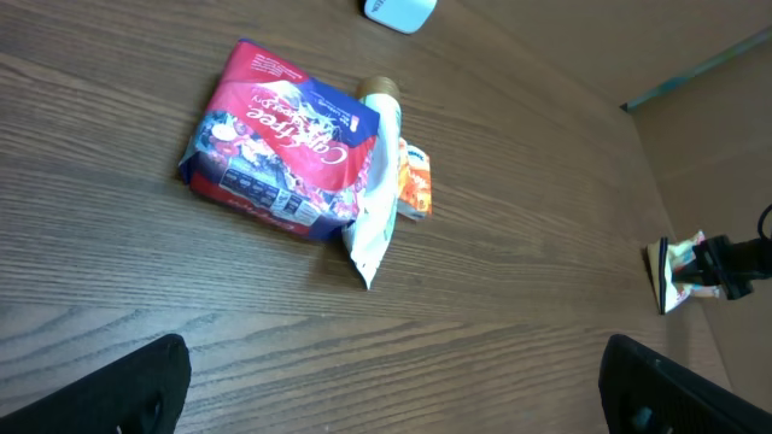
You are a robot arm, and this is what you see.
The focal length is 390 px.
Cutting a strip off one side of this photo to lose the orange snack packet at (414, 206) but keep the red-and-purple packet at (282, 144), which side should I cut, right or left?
right
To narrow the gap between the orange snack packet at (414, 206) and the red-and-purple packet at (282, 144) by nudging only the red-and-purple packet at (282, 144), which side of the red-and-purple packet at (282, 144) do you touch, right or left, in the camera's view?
left
